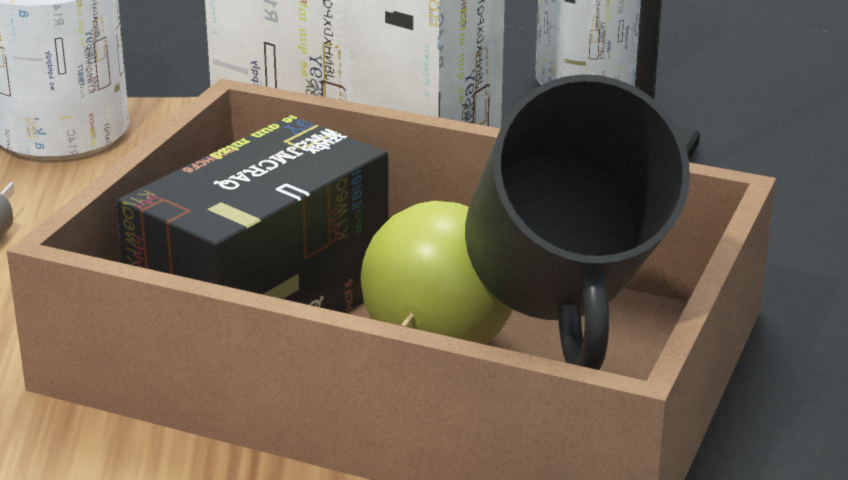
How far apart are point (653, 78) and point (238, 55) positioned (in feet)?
0.858

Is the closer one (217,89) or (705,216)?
(705,216)

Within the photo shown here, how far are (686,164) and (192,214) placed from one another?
0.227 m

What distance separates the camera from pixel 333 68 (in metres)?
0.987

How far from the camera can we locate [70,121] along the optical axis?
98.1cm

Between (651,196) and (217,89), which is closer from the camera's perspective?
(651,196)

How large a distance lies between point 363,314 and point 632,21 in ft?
1.007

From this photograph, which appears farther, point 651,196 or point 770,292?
point 770,292

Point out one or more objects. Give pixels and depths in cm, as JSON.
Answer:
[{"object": "mug", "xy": [577, 198], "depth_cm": 77.9}]

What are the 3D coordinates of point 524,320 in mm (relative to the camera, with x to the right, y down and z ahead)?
(50, 40, 842)

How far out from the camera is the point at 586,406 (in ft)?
2.210

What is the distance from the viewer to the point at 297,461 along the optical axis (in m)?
0.747

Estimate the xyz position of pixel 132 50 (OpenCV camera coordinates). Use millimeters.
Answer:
(-194, -126, 1137)

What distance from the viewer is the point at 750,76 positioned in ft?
3.622

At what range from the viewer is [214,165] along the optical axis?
2.677ft

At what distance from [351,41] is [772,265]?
0.877 feet

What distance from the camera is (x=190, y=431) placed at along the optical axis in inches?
30.10

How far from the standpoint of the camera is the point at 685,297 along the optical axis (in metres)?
0.857
